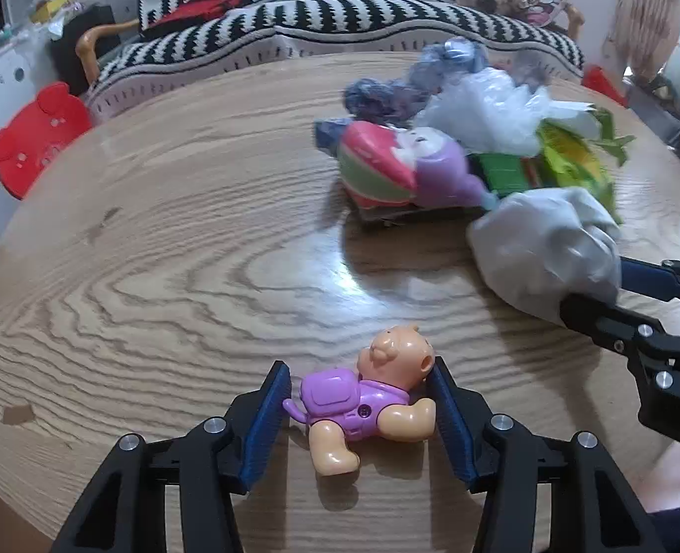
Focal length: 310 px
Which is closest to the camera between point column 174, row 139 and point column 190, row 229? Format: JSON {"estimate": "point column 190, row 229"}
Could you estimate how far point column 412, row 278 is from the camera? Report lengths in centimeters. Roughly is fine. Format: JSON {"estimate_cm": 15}
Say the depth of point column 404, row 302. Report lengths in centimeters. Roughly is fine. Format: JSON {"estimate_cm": 15}
